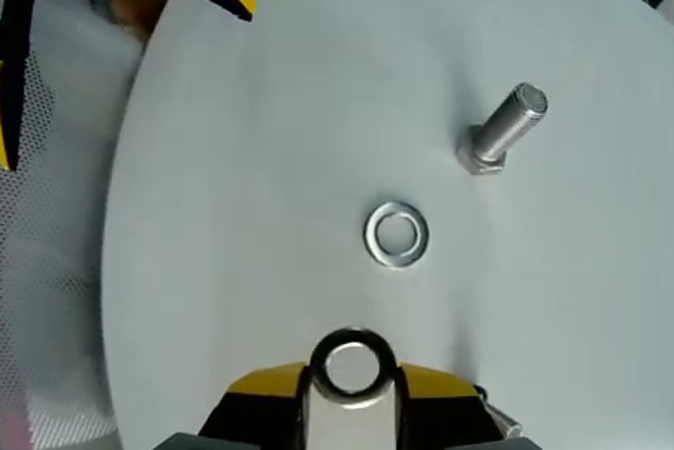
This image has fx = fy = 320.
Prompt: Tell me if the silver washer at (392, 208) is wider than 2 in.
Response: no

